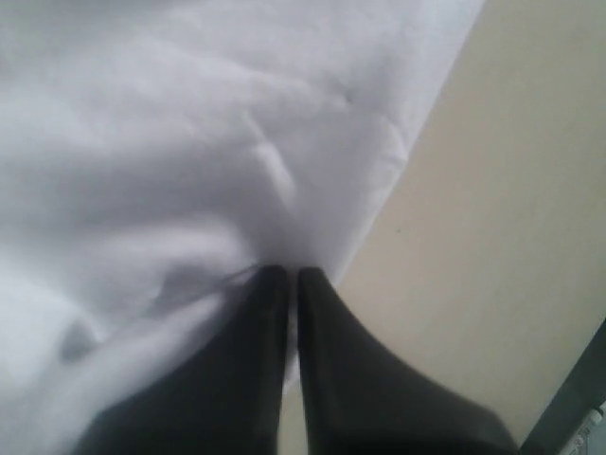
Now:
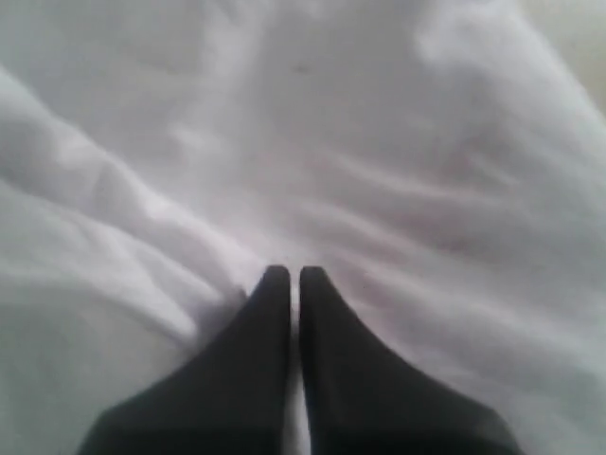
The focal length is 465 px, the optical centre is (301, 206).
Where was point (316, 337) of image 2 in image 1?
on the gripper
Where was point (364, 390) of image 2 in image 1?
on the gripper
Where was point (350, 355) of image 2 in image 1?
on the gripper
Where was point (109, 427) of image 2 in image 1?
on the gripper
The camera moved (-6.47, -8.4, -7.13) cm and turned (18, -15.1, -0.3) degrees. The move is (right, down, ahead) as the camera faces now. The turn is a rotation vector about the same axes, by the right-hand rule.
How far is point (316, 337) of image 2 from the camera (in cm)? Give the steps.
Same point in image 1: it moves with the camera, so can't triangulate
Estimated depth ≈ 8.4 cm
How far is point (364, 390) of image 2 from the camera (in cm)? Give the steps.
Same point in image 1: it moves with the camera, so can't triangulate
Estimated depth ≈ 6.6 cm
